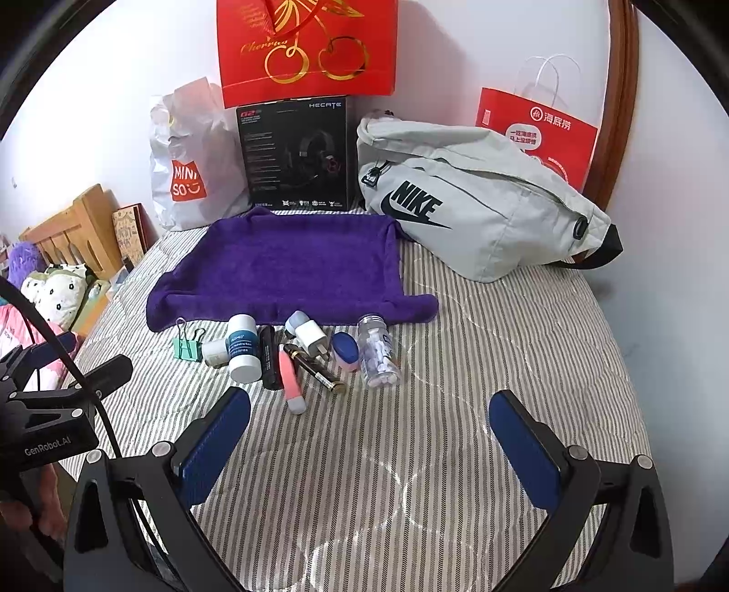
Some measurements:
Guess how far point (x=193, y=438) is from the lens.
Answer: about 6.8 centimetres
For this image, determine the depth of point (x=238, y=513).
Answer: about 18.1 centimetres
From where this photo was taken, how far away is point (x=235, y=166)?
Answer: about 45.8 centimetres
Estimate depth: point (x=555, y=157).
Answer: about 37.7 centimetres
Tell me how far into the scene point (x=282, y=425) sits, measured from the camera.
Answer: about 24.8 centimetres
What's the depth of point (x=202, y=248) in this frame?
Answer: about 40.5 centimetres
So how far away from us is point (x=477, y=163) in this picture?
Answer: about 32.8 centimetres
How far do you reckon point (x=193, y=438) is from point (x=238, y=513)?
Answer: about 19.3 centimetres
